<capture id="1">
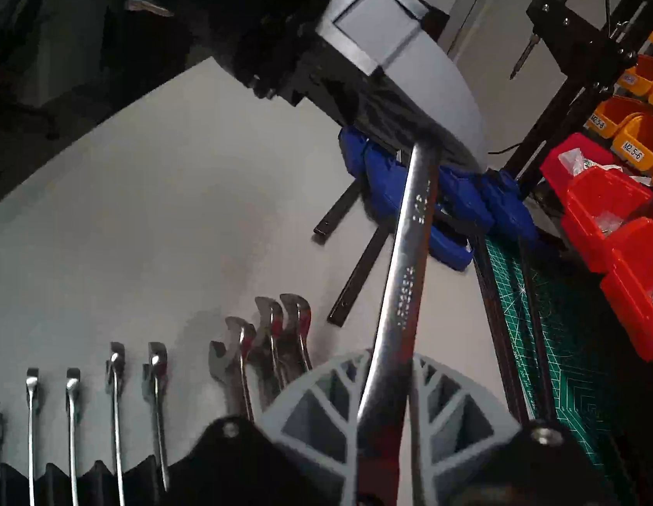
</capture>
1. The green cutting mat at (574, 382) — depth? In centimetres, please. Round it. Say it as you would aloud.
thirty-one centimetres
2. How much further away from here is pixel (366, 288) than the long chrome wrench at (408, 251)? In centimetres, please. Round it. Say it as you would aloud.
nineteen centimetres
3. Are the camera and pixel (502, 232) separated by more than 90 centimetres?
no
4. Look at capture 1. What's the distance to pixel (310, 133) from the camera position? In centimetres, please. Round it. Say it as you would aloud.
forty-nine centimetres
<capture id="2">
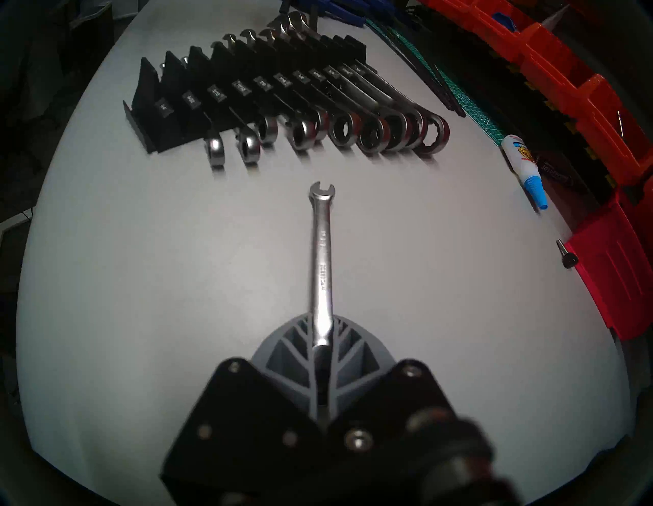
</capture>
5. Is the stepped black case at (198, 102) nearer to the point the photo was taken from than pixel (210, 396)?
no
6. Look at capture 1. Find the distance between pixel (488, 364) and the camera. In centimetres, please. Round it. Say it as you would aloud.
thirty centimetres
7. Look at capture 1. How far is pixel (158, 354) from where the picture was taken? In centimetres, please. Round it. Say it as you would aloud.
nineteen centimetres
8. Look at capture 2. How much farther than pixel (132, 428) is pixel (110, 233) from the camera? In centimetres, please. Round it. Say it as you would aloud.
four centimetres
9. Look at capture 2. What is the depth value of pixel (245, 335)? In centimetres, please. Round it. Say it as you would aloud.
eleven centimetres
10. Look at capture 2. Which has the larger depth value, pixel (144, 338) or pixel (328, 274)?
pixel (328, 274)
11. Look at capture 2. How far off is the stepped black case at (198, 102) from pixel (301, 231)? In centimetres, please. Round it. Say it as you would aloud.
eleven centimetres
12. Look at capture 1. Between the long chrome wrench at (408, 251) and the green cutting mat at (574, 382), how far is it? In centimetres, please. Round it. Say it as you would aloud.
thirty centimetres
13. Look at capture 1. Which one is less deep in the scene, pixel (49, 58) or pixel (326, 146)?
pixel (326, 146)
